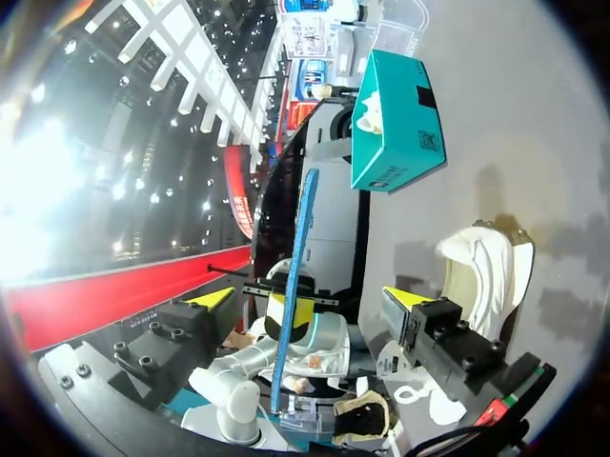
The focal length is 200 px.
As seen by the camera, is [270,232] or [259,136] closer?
[270,232]

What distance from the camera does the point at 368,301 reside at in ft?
2.638

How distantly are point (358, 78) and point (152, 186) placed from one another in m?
6.275

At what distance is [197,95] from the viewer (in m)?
4.982

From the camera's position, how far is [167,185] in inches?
186.47

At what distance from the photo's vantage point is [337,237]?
8.708ft

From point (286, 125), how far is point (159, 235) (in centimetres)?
550.2

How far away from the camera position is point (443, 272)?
1.035 feet

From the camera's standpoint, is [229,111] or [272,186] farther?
[229,111]

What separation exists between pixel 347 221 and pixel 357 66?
4.518m

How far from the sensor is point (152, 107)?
3.687 meters

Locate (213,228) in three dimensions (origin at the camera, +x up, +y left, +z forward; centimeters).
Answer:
(-34.6, 338.2, 654.0)

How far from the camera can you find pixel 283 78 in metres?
6.714

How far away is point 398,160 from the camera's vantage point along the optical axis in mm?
372

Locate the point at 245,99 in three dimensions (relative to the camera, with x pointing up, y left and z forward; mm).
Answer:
(4629, 2470, 6558)

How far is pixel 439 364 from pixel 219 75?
26.699 ft

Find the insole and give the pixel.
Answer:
(302, 248)

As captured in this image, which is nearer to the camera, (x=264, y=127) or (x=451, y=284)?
(x=451, y=284)
